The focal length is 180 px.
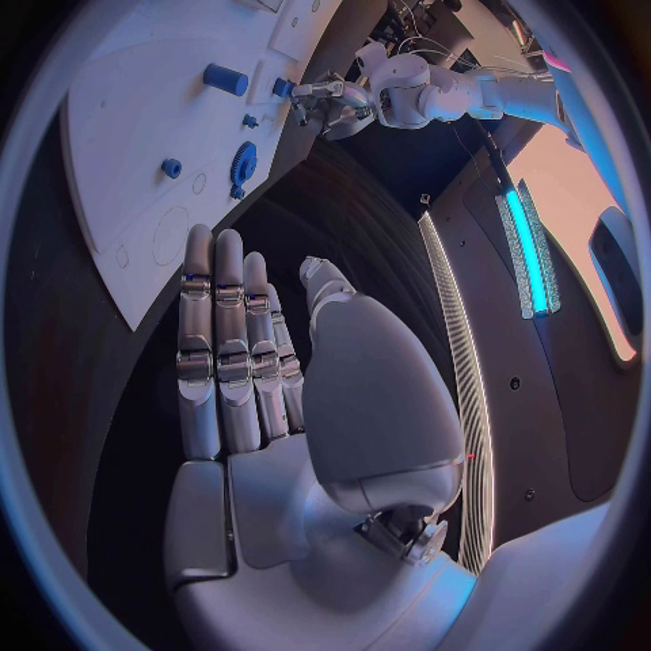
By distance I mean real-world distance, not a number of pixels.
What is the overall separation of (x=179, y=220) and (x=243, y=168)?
128mm

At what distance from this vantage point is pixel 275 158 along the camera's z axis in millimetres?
376

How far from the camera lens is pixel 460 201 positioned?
74.96 inches

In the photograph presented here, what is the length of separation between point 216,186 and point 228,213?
97 mm

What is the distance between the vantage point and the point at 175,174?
10.4 centimetres

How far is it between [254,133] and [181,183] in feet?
0.506

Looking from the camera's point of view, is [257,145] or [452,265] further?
[452,265]

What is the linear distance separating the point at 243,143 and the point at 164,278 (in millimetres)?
196

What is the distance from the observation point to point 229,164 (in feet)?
0.695

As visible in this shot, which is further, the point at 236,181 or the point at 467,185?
the point at 467,185

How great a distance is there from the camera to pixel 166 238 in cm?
15.9

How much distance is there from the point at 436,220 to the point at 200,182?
318.3 centimetres

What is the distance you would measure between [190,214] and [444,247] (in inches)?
109.65

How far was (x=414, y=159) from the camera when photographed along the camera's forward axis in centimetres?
203.6

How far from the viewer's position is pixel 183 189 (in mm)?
148

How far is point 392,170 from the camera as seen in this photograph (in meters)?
2.161

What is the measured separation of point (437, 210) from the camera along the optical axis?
236.4 cm

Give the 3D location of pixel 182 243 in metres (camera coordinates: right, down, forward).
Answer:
(-0.189, -0.089, 0.198)

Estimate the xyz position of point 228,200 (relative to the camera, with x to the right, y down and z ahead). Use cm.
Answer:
(-16.2, -17.6, 26.9)

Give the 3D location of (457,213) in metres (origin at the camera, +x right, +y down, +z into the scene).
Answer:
(1.904, -1.240, 1.933)
